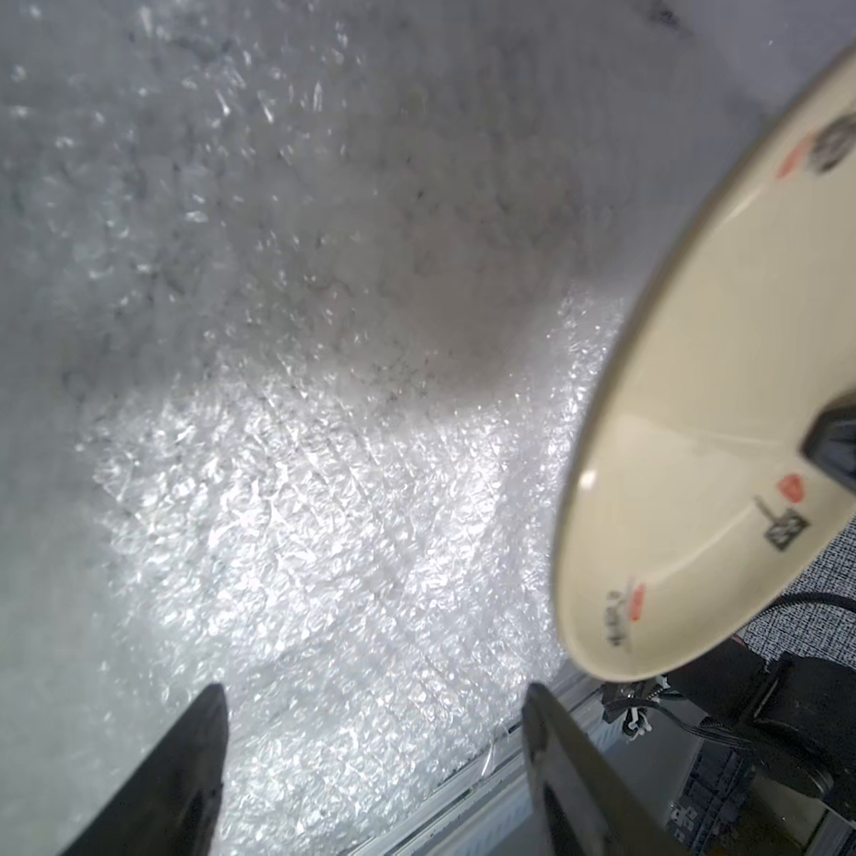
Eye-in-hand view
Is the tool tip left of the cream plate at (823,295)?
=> yes
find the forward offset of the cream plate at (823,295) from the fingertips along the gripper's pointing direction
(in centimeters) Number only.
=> 5.7
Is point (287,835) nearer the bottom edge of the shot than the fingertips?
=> yes
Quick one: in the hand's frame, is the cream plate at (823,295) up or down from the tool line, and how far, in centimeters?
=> up: 6.4
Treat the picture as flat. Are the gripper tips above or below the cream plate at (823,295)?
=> below
